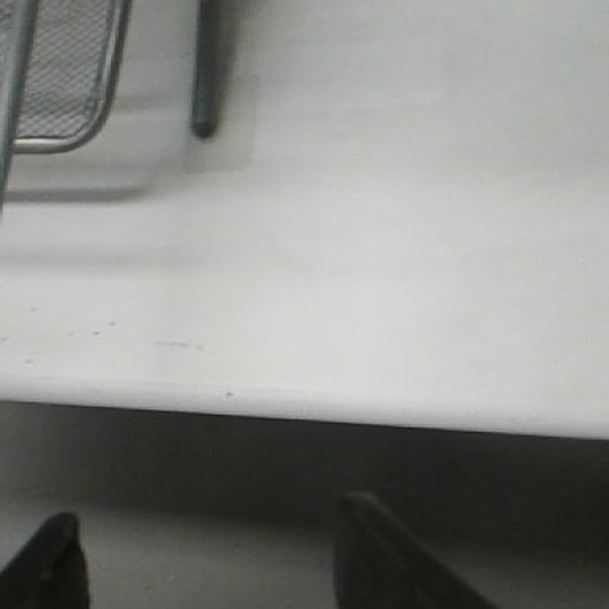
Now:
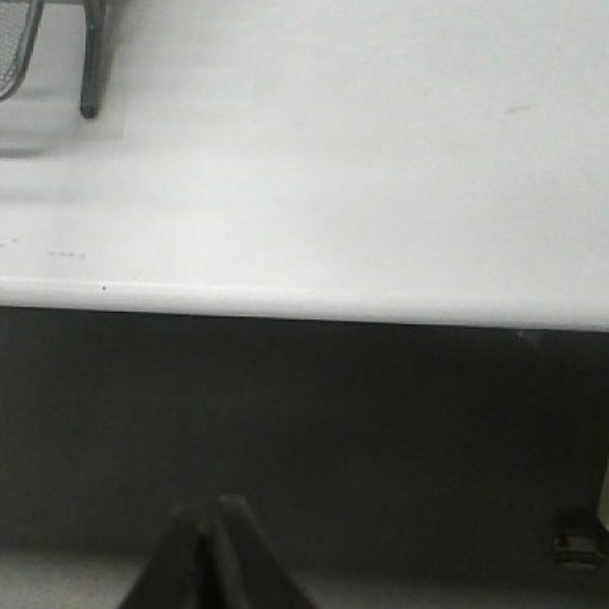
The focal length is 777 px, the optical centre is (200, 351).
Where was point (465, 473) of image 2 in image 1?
out of view
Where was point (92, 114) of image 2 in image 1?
[209, 132]
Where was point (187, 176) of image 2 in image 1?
[345, 221]
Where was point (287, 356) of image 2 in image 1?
hidden
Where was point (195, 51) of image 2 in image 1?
[353, 18]
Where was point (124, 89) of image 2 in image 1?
[251, 87]
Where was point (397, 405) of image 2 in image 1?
hidden
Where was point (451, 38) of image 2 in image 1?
out of view
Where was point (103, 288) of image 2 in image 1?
[232, 396]
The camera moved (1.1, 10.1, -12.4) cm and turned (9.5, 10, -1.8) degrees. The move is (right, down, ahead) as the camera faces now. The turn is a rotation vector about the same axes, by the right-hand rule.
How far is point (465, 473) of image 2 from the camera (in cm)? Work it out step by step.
Same point in image 1: out of view, so can't triangulate
Depth by eye ~ 107.3 cm
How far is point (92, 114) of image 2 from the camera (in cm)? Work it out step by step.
Same point in image 1: (209, 132)
Lens distortion: small
With the camera's turn undone = (209, 132) rotated by (-9.5, -10, 1.8) degrees = (79, 263)
Disparity in y = 263 - 114 = 149 px
Pixels from centre = 263 - 351 = -88 px
Depth = (focal length * move down - pixels from centre * move ahead) / disparity = (777 * 10.1 - (-88) * (-12.4)) / 149 = (7847.7 - 1091.2) / 149 = 6756.5 / 149 = 45.3 cm
